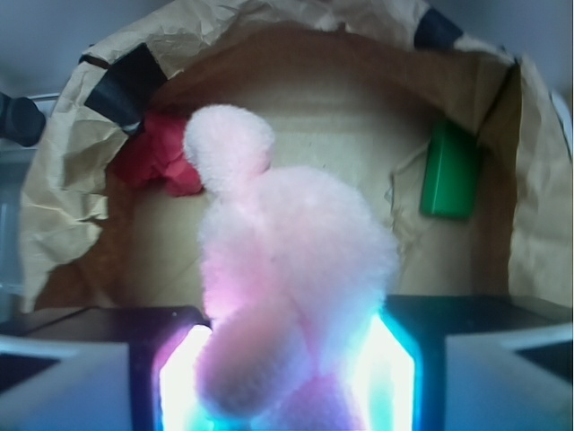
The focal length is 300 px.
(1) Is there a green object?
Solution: Yes, there is a green block-shaped object on the right.
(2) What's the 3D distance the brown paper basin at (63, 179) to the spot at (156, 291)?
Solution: Around 12.0 cm, point to point.
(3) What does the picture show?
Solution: A gripper with brightly glowing lights is at a fluffy pale pink plush toy, above a brown-paper-lined container that also holds a crumpled red item and a green block-shaped object.
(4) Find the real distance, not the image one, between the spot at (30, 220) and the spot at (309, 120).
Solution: Estimated: 18.8 cm.
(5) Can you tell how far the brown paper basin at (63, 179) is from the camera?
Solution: Roughly 12.9 cm.
